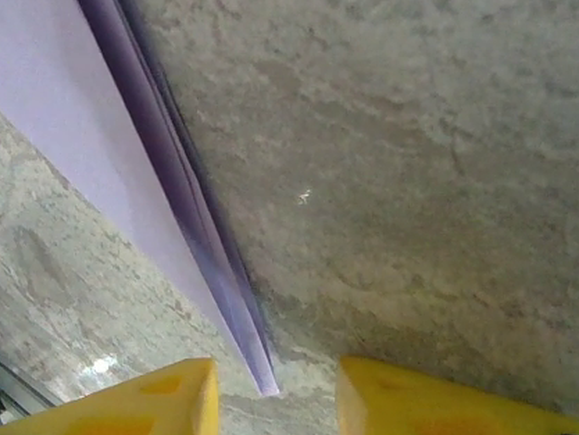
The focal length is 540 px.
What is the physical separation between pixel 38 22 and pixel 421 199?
0.09 m

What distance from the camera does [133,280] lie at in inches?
5.18

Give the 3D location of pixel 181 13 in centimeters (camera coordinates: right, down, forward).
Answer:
(-1.6, -3.1, 8.0)

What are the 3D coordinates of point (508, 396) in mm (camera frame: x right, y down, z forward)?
(29, 24, 75)

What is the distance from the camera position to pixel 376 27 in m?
0.06

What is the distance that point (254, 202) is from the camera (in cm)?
8.9

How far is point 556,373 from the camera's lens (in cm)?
6.8

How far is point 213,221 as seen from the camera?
0.318 ft

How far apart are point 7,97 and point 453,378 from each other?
120 millimetres

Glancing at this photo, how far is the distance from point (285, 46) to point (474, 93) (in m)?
0.03

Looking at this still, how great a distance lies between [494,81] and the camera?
0.06m

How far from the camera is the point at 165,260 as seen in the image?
115 mm

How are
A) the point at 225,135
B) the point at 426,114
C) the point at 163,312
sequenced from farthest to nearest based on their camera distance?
the point at 163,312 → the point at 225,135 → the point at 426,114

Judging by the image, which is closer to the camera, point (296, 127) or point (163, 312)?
point (296, 127)

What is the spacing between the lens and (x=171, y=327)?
130 millimetres

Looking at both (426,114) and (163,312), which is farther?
(163,312)

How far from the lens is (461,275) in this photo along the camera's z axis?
70mm

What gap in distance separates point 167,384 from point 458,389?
0.04 meters

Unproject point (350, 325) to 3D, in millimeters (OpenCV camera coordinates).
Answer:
(10, 17, 88)

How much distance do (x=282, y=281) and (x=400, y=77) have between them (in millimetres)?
44

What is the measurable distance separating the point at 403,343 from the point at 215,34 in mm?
53

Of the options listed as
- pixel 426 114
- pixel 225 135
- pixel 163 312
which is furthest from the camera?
pixel 163 312
